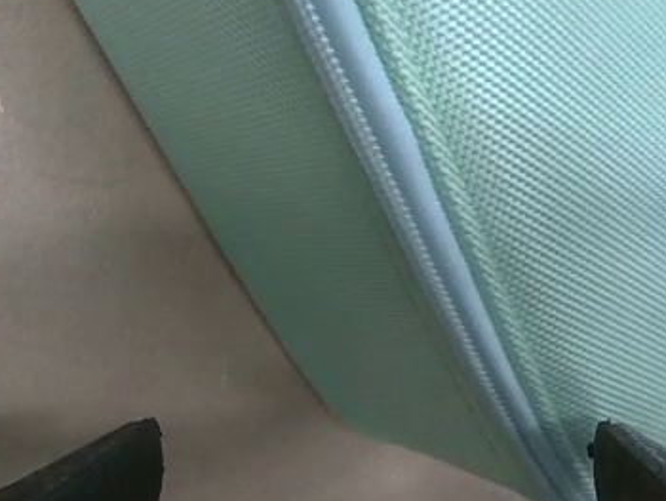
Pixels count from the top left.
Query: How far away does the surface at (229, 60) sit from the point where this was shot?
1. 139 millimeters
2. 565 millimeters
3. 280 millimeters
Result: 1
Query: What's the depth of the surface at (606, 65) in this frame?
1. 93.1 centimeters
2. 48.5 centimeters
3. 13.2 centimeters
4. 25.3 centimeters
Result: 3
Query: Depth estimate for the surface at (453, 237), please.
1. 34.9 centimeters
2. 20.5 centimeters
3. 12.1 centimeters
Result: 3
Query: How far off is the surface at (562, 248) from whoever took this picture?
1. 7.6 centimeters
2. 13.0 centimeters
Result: 2
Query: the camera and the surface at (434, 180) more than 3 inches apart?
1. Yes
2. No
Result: 1
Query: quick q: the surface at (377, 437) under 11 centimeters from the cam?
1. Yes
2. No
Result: 2
